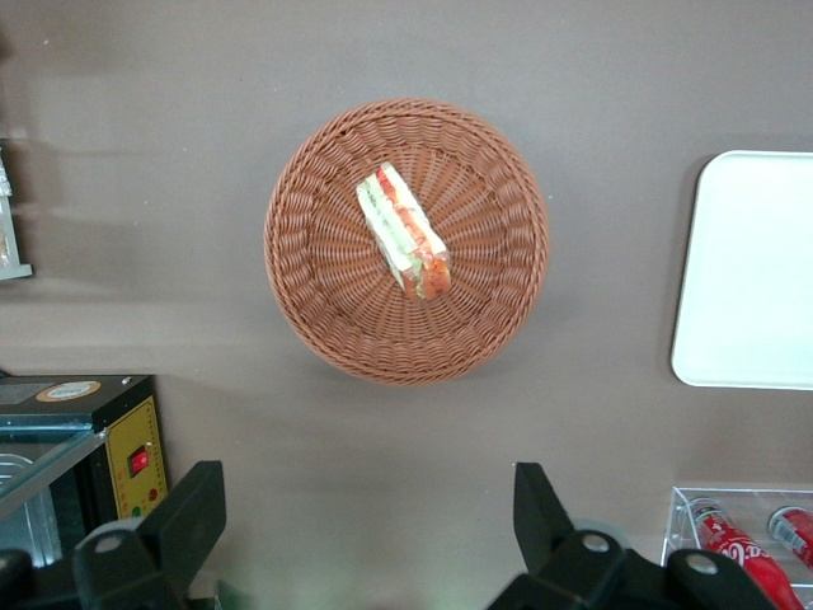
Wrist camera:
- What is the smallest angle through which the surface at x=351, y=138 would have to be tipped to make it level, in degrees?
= 59
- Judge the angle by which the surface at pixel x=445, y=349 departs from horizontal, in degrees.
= 53
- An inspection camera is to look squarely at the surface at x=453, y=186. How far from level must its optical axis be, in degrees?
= 88
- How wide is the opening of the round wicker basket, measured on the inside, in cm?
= 27.4
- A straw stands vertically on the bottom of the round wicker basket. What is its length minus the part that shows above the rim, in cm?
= 4.9
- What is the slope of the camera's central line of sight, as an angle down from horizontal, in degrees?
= 79
